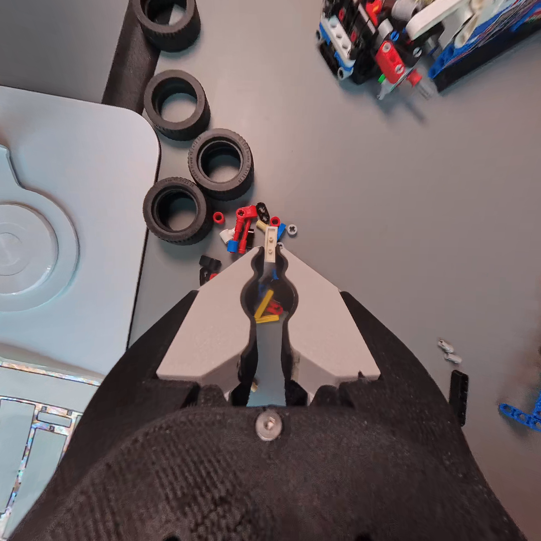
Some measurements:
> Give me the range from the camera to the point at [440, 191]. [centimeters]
approximately 17.8 cm
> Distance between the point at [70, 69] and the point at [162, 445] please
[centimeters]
approximately 25.2 cm
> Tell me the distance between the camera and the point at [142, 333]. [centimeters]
approximately 16.9 cm
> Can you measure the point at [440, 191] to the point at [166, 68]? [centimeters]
approximately 22.9 cm
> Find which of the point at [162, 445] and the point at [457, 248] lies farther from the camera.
the point at [457, 248]
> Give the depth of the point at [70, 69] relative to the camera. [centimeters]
approximately 16.7 cm
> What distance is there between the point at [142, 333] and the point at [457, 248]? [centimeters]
approximately 25.1 cm
